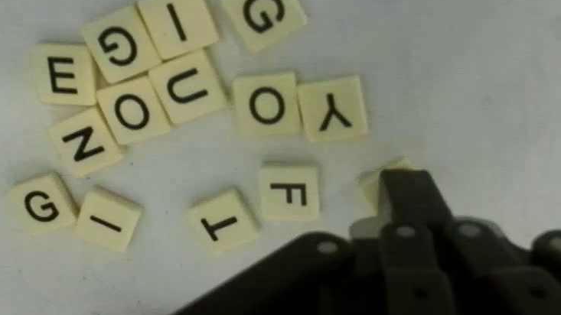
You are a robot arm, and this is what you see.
how far the letter tiles at (133, 109) from the spot at pixel (170, 222)
A) 7.3 cm
B) 4.2 cm
=> B
Q: distance between the spot at pixel (194, 144) and the spot at pixel (263, 43)?
A) 2.4 cm
B) 11.3 cm
C) 4.0 cm
D) 6.8 cm
=> C
How far would I have to move to get from the spot at pixel (149, 92) to the spot at pixel (32, 126) in a straight line?
A) 4.4 cm
B) 3.1 cm
=> A
Who's farther from the camera here, the spot at pixel (149, 92) or the spot at pixel (390, 192)?
A) the spot at pixel (149, 92)
B) the spot at pixel (390, 192)
=> A
Please report the distance between the lens and the letter tiles at (133, 109).
A) 17.7 cm
B) 25.5 cm
=> A
Quick one: depth of the spot at pixel (32, 126)?
A) 4.6 cm
B) 9.3 cm
C) 18.8 cm
D) 2.3 cm
=> C
Of the spot at pixel (170, 222) and the spot at pixel (263, 43), which is a longer way from the camera?
A) the spot at pixel (263, 43)
B) the spot at pixel (170, 222)
=> B
